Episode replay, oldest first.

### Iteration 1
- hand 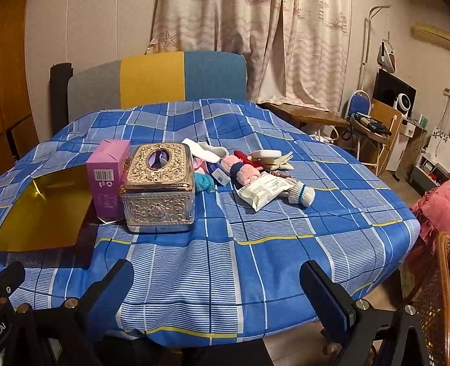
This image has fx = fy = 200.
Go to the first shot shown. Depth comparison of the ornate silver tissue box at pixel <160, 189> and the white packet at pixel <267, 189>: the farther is the white packet.

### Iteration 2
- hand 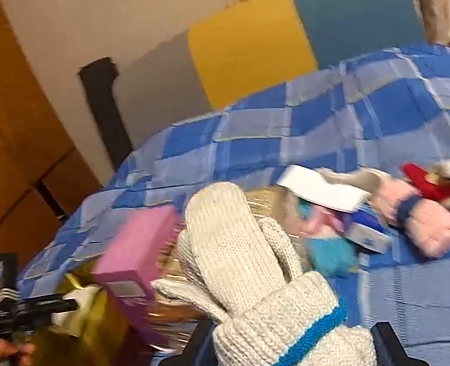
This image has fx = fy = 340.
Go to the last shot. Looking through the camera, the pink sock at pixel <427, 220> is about 0.29 m away.

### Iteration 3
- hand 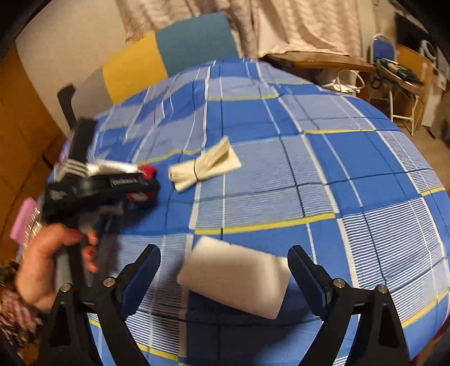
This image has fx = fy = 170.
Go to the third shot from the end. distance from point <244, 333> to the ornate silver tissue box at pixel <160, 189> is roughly 0.24 m
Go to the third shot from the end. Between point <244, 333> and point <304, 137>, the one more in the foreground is point <244, 333>.
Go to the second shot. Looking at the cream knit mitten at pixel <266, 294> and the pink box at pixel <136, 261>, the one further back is the pink box.
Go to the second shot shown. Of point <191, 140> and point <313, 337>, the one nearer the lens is point <313, 337>.
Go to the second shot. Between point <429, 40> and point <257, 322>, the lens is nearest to point <257, 322>.
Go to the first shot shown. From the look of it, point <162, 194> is 0.29 m from the camera.
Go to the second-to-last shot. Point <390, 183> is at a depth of 0.37 m.
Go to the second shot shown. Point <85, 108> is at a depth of 1.58 m.
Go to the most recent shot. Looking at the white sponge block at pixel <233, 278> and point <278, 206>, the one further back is point <278, 206>.
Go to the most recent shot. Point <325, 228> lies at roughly 0.16 m from the camera.
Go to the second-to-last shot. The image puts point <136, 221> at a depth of 0.36 m.
